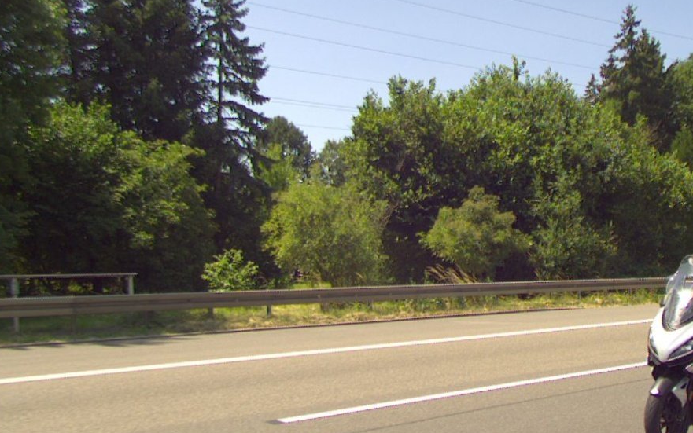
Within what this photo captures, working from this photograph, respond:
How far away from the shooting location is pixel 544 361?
10.8 metres

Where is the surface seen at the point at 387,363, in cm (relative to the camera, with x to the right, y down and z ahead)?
(57, 197, 1074)

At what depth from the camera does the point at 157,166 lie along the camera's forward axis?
27103 millimetres

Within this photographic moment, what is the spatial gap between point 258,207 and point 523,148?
11.4 m

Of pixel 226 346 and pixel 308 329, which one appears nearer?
pixel 226 346

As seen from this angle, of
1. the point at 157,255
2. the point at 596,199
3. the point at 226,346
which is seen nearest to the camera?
the point at 226,346

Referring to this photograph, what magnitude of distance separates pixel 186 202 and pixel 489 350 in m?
17.2

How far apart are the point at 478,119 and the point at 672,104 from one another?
1707 inches

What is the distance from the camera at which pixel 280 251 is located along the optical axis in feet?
64.6

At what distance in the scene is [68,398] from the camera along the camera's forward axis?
846cm

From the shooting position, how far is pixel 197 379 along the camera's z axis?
9.65 metres

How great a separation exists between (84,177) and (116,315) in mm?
12386

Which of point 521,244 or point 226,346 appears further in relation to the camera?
point 521,244

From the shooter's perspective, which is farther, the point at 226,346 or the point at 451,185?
the point at 451,185

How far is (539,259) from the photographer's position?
25878 millimetres

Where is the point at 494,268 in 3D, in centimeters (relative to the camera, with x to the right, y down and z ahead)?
(479, 161, 2491)

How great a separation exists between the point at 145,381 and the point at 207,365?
142 cm

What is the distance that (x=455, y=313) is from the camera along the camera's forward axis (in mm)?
18605

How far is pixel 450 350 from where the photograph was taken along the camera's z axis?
39.9 feet

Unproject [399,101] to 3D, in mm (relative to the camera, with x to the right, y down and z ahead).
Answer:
(1995, -4056, 28887)

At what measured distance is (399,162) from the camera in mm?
28871

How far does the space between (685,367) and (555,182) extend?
24.1 meters

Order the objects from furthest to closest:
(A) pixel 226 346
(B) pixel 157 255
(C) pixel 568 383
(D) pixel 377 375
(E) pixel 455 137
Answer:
(E) pixel 455 137, (B) pixel 157 255, (A) pixel 226 346, (D) pixel 377 375, (C) pixel 568 383
